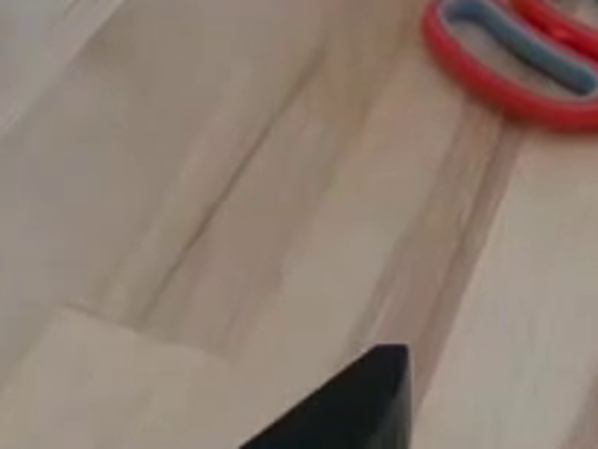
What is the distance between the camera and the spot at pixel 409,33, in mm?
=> about 307 millimeters
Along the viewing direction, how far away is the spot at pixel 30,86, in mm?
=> about 300 millimeters
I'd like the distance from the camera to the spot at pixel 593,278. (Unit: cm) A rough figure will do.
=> about 24 centimeters
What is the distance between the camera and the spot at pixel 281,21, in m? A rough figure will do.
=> about 0.31 meters
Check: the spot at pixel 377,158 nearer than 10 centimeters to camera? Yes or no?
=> no
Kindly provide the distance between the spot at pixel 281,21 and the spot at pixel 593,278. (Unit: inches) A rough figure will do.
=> about 5 inches
